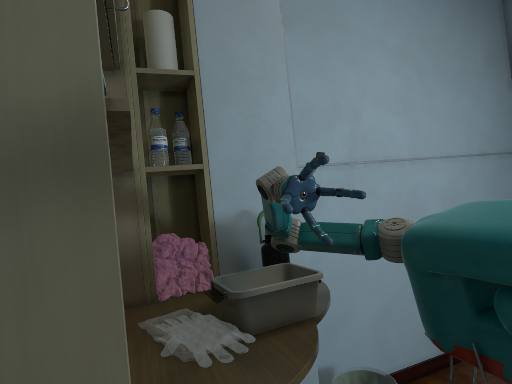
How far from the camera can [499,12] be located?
2.160 meters

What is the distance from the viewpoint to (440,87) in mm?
1914

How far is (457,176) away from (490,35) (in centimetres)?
102.9

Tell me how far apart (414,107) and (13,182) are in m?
1.953

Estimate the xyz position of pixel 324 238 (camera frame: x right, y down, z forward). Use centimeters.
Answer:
(12.1, 8.2, 55.9)

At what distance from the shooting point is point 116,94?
3.440 feet

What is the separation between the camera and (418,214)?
1.792 meters

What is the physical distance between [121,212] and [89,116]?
27.73 inches

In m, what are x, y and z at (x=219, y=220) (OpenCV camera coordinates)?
(-0.133, 0.104, 1.149)

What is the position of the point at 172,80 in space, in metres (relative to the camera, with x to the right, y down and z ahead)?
(-0.310, -0.414, 1.174)

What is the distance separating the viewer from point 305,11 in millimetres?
1599

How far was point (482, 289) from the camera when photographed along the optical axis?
2.132ft

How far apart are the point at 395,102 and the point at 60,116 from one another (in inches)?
70.13

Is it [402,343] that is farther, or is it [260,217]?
[402,343]

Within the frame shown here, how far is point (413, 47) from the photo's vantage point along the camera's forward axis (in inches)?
72.94

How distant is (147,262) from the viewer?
3.442 feet

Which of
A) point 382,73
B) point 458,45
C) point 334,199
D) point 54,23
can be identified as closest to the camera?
point 54,23

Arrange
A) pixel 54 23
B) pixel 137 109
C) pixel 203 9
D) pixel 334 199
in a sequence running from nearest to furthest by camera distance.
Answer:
pixel 54 23
pixel 137 109
pixel 203 9
pixel 334 199

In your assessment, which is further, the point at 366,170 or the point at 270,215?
the point at 366,170

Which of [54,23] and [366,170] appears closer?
[54,23]

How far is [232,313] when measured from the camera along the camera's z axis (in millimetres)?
746

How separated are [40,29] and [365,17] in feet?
5.847

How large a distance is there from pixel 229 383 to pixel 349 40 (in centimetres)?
170.5
